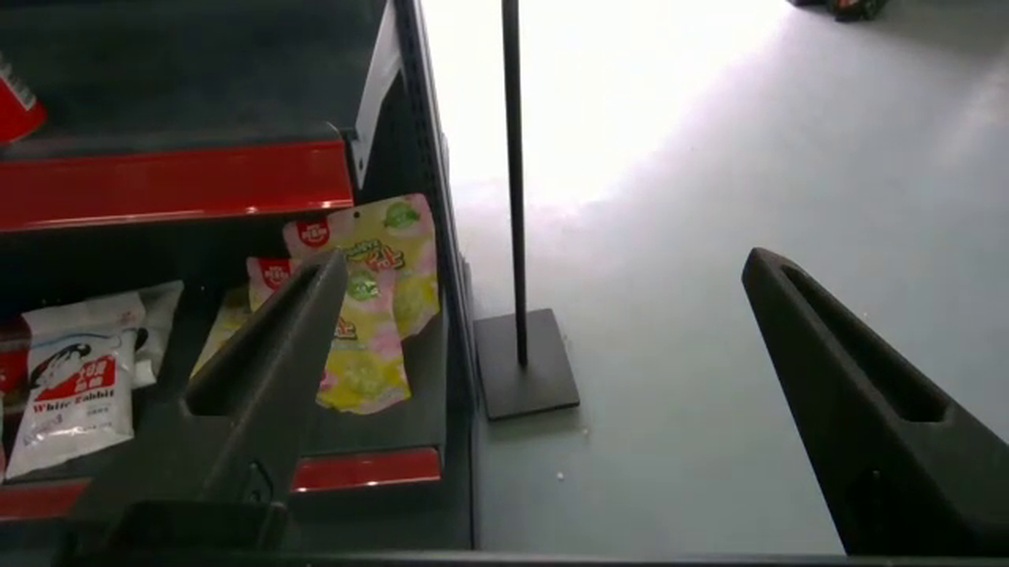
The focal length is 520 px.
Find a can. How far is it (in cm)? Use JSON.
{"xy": [29, 111], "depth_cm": 32.0}
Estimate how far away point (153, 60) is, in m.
0.400
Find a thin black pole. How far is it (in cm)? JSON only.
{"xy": [513, 163], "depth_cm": 85.3}
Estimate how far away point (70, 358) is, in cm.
66.6
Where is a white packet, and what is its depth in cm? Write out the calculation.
Position in the image: (79, 410)
Endpoints: (69, 458), (84, 303)
Apparent size = sqrt((84 - 69)^2 + (458 - 303)^2) = 156 px
Actual size: about 20.8 cm
Depth = focal length * actual size / apparent size = 520 * 20.8 / 156 = 69.3 cm
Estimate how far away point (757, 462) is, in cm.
115.1
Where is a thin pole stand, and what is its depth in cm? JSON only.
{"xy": [527, 377], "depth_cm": 120.9}
